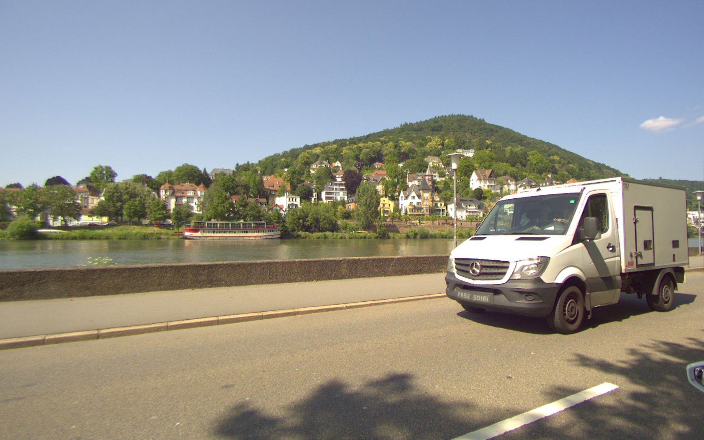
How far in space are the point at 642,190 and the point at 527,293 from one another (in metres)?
3.21

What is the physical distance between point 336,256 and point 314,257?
27.5 inches

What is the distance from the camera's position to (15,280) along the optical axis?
22.8 feet

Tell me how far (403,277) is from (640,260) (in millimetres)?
5468

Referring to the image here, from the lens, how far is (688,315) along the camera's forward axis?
640 centimetres

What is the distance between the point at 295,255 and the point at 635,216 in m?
7.68

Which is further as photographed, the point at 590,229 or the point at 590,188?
the point at 590,188

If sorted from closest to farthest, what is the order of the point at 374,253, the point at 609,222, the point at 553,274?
the point at 553,274 < the point at 609,222 < the point at 374,253

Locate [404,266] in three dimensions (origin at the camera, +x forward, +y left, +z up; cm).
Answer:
(1163, -159, -136)

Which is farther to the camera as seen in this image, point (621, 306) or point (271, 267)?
point (271, 267)

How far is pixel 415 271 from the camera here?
38.3 ft

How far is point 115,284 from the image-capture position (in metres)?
7.76

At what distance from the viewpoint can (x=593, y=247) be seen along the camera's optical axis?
5819 millimetres

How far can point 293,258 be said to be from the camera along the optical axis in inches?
384

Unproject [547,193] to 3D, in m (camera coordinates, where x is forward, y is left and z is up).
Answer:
(7.17, -3.83, 0.56)

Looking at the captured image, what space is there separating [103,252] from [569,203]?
10611 millimetres

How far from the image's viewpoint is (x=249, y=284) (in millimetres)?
8968

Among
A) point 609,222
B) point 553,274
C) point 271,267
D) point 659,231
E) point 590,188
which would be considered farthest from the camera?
point 271,267

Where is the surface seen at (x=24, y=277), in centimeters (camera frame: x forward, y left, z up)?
(703, 642, -102)

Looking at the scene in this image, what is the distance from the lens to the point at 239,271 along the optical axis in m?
9.09

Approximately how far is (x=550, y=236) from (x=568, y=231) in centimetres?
28

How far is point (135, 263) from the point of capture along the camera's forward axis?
7.91 meters

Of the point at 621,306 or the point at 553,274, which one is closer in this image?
the point at 553,274
